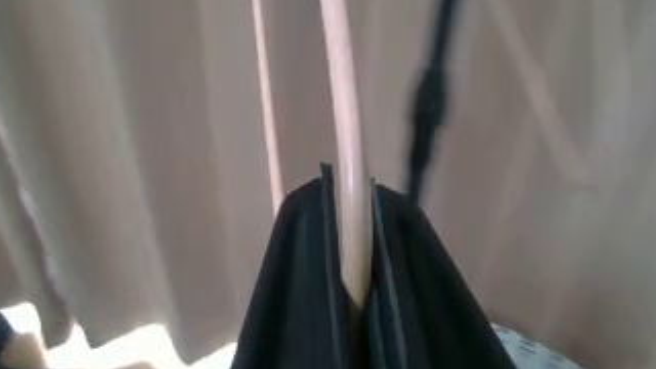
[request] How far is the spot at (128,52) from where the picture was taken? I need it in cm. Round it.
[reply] I'd say 79 cm.
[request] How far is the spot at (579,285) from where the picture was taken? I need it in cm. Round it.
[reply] I'd say 103 cm.
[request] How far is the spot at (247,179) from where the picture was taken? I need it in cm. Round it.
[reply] I'd say 94 cm.
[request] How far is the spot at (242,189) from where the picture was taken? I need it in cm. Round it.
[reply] I'd say 95 cm.
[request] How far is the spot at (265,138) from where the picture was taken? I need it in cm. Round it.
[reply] I'd say 88 cm.
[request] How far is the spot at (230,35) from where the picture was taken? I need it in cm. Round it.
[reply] I'd say 77 cm.
